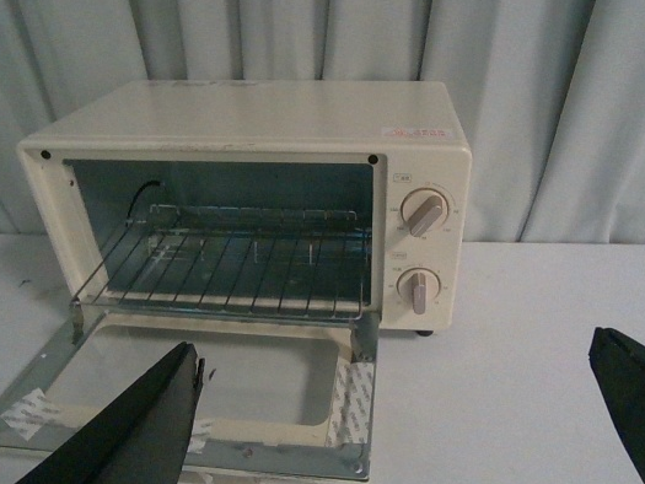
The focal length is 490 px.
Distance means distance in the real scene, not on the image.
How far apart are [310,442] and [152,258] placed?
10.78 inches

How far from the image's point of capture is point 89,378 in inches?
17.35

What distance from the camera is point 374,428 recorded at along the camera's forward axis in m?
0.392

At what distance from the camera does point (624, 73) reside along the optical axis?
479 millimetres

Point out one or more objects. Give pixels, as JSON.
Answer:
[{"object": "small boxy cream-white toaster oven", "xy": [250, 121]}]

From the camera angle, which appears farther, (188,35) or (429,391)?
(188,35)

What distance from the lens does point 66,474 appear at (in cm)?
6.7

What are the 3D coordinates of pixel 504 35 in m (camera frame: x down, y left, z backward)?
(-0.206, -0.181, -0.476)

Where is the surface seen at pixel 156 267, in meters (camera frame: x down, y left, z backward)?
(0.027, 0.178, -0.530)

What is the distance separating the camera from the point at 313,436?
15.08 inches

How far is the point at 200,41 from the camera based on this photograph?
51.4 centimetres

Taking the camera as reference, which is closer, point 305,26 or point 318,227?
point 305,26

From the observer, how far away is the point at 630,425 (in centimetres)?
8.7

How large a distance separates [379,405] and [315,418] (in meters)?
0.055

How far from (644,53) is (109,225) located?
0.546m

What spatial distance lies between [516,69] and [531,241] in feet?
0.748

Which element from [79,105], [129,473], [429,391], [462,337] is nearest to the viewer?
[129,473]

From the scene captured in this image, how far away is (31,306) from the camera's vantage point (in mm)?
534
